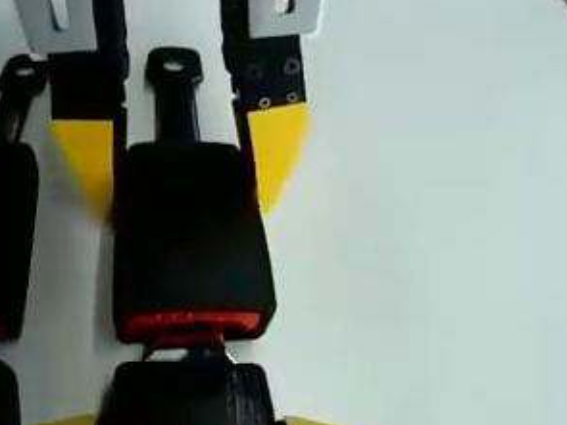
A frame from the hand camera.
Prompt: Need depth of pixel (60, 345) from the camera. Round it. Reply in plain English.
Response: It's 5 inches away.

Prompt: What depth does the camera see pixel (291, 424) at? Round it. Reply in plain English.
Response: Looks like 4 inches.

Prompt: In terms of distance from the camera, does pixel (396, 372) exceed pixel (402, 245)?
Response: no

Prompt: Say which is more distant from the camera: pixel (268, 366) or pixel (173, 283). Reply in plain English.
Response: Pixel (268, 366) is farther.

